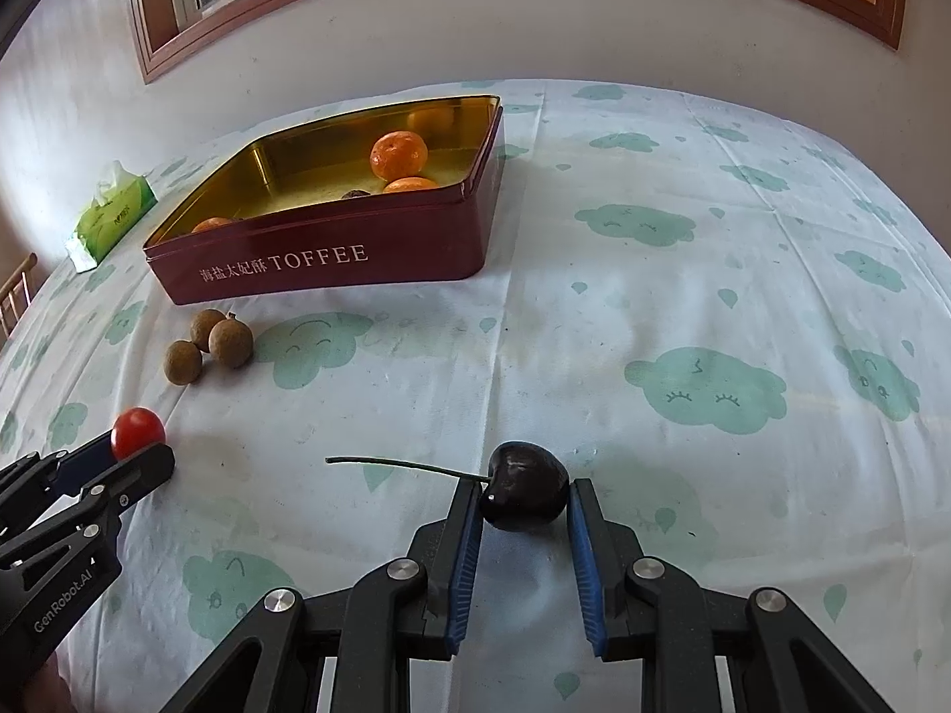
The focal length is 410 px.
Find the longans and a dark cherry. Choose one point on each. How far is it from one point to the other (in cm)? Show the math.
Longans: pixel (231, 343), depth ≈ 16.0 cm
Dark cherry: pixel (526, 477), depth ≈ 10.8 cm
Offset in the image plane ≈ 14.7 cm
Depth offset = 16.0 − 10.8 = 5.2 cm
Total distance = √(offset in the image plane² + depth offset²) = √(14.7² + 5.2²) = 15.6 cm
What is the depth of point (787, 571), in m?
0.111
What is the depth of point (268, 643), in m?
0.048
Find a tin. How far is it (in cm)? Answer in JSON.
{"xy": [324, 260], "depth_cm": 18.9}
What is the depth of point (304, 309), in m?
0.193
